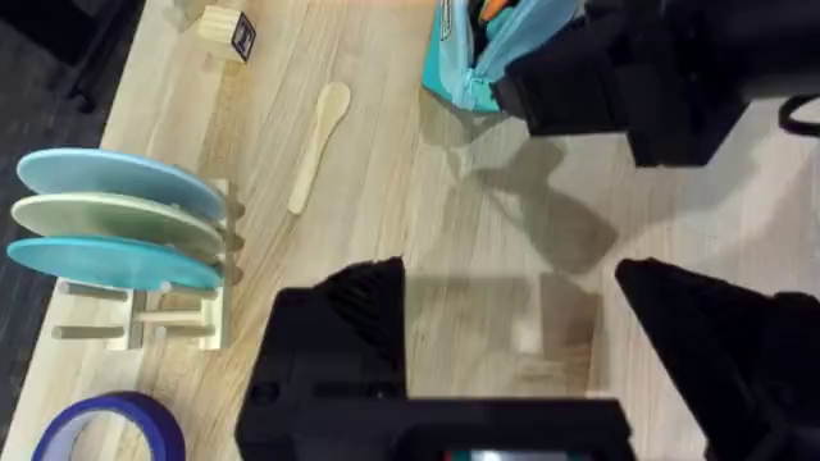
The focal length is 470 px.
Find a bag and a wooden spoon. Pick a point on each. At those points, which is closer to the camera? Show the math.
Bag: at (468, 58), depth ≈ 30.5 cm
Wooden spoon: at (320, 135), depth ≈ 36.5 cm
Comparison: 30.5 < 36.5
Closer to the camera: bag
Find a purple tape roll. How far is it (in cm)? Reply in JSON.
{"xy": [95, 429], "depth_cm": 34.1}
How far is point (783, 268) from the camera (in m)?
0.32
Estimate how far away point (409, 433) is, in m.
0.10
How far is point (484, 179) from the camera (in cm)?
35.2
